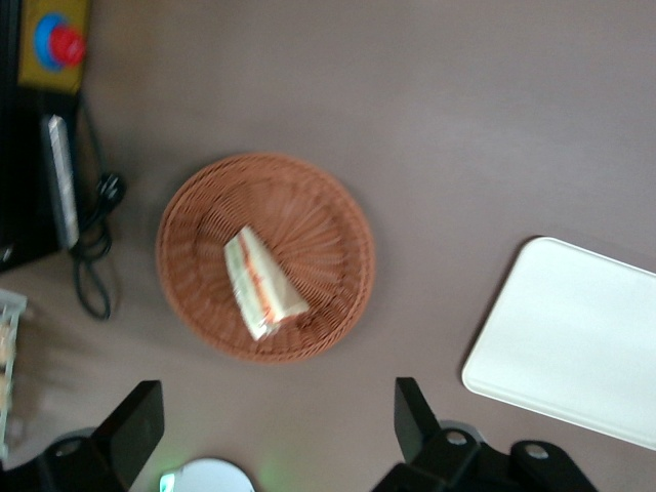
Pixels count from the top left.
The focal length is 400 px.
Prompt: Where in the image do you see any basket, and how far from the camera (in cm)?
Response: (333,215), 54.4 cm

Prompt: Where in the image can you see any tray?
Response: (574,338)

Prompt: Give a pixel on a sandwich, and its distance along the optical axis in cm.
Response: (260,284), 50.0 cm

